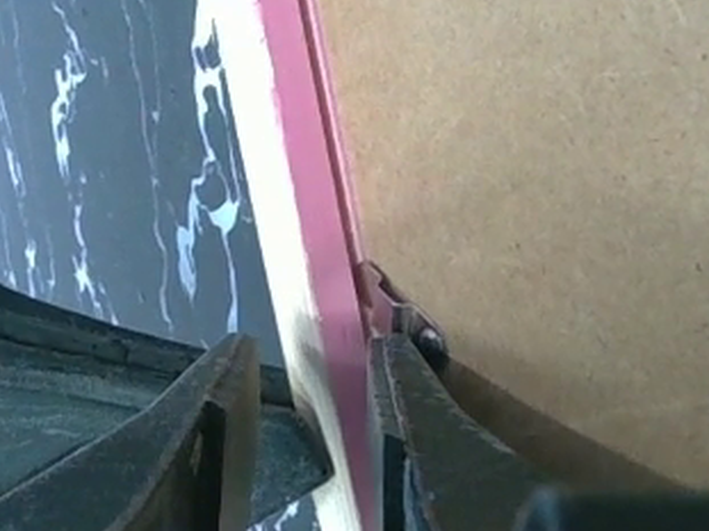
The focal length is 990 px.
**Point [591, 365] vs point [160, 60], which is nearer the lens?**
point [591, 365]

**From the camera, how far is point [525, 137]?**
approximately 11.4 cm

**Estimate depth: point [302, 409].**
approximately 16.2 cm

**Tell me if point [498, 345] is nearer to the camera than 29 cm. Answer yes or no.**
yes

